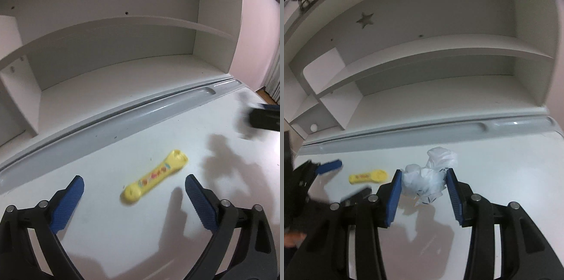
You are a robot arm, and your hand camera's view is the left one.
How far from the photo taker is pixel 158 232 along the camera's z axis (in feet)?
0.327

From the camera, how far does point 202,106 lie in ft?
0.655

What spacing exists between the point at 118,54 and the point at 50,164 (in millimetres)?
297

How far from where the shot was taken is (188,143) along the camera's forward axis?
0.513 ft

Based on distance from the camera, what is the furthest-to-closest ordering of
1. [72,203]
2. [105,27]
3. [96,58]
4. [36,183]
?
[96,58] → [105,27] → [36,183] → [72,203]

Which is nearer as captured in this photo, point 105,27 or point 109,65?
point 105,27

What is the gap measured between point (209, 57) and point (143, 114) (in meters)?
0.339

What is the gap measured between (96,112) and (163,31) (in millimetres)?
316

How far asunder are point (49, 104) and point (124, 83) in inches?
5.78

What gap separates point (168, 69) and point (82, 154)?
26.3cm

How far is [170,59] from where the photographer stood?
322 millimetres

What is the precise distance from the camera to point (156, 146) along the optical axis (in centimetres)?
15.3

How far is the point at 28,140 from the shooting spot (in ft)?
0.497

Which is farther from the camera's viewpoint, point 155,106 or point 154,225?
point 155,106

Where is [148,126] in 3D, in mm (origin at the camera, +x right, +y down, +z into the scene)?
(11, -17, 170)

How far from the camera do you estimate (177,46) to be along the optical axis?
0.344 m

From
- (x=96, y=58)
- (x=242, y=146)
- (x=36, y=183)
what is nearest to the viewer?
(x=36, y=183)

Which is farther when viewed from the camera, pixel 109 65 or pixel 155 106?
pixel 109 65

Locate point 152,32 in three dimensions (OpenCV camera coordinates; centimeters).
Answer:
(3.9, -29.3, 27.4)

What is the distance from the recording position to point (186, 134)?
0.164 meters

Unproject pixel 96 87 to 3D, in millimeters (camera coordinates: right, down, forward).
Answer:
(-80, -98, 225)

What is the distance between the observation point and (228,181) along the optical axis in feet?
0.414

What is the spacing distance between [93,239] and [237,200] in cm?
15.8
